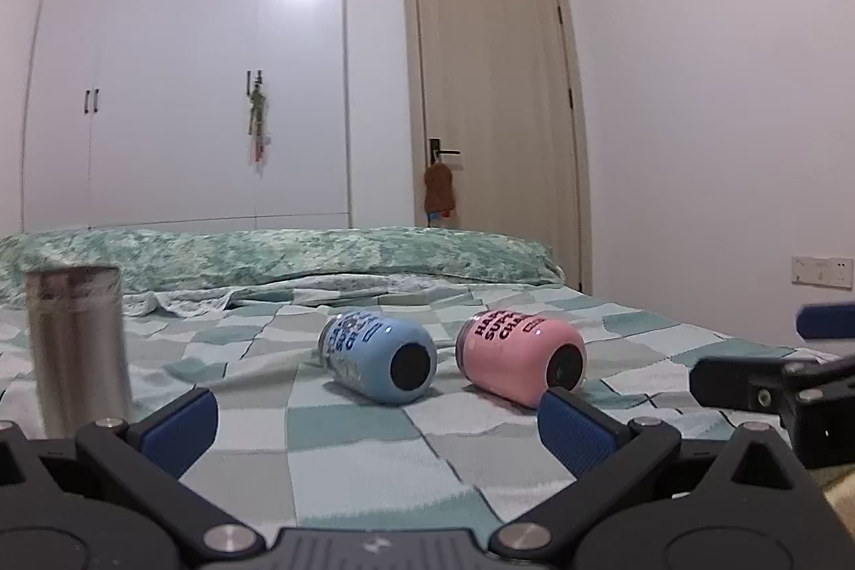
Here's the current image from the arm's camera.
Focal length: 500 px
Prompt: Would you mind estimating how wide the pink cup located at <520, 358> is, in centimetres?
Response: 8 centimetres.

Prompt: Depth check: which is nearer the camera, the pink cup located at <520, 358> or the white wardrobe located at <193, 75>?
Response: The pink cup.

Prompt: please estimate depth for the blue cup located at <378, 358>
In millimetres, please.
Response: 433 millimetres.

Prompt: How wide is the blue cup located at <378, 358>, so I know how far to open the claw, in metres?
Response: 0.08 metres.

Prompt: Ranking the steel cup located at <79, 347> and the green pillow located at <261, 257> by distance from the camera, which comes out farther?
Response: The green pillow.

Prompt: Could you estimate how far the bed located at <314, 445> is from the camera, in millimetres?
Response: 346 millimetres.

